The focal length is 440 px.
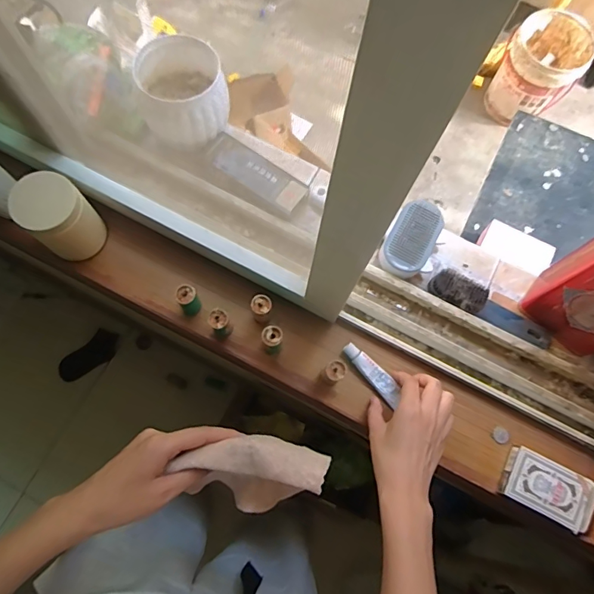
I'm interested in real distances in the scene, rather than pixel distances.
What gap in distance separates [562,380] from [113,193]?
0.603 m

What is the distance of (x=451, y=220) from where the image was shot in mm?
2017

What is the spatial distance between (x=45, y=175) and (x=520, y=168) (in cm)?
132.8

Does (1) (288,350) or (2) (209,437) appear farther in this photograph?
(1) (288,350)

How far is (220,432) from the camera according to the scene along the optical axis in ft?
1.338

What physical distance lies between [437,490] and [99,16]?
2090 millimetres

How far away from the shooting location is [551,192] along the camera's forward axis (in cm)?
132.4

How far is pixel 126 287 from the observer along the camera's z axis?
0.556 m

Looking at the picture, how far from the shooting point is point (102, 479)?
369 millimetres

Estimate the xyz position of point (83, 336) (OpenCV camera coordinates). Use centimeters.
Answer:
(-76.4, 14.0, 158.0)

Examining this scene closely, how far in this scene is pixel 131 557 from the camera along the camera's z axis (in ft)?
1.844

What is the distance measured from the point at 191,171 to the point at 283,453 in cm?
38.7

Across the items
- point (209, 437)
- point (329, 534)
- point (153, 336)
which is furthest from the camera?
point (153, 336)

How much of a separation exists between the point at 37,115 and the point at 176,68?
188 millimetres

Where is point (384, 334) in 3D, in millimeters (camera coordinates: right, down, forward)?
(107, 46, 543)

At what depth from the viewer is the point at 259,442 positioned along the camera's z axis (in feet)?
1.306

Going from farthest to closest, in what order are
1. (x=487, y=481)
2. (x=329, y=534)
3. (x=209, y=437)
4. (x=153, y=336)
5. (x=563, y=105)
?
1. (x=563, y=105)
2. (x=153, y=336)
3. (x=329, y=534)
4. (x=487, y=481)
5. (x=209, y=437)

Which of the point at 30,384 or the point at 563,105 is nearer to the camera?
the point at 30,384

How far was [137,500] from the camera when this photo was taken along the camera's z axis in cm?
36.1

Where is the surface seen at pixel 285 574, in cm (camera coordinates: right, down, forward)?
(-1.7, 42.9, 68.4)

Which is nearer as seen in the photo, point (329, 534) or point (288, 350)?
point (288, 350)

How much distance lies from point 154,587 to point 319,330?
1.092 feet

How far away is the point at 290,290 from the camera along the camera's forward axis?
0.519 m
